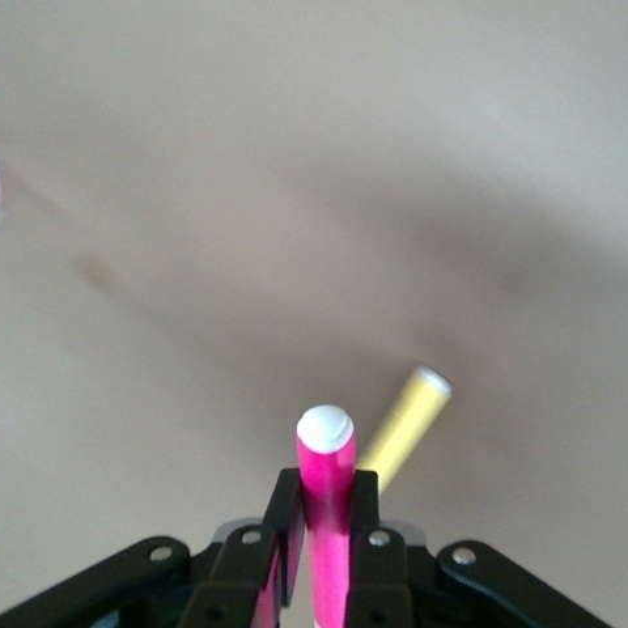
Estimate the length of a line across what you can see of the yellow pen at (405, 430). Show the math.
Real size ≈ 2.8 cm
Opposite edges: (386, 417), (419, 440)
Apparent size = sqrt((419 - 386)^2 + (440 - 417)^2) = 40 px
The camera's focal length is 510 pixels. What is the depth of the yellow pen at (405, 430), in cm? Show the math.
Depth = focal length * real size / apparent size = 510 * 2.8 / 40 = 35.7 cm
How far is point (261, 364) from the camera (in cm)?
36.6
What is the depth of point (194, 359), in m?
0.380
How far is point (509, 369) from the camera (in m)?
0.319
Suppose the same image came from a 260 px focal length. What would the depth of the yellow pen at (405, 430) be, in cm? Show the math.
Depth = focal length * real size / apparent size = 260 * 2.8 / 40 = 18.2 cm
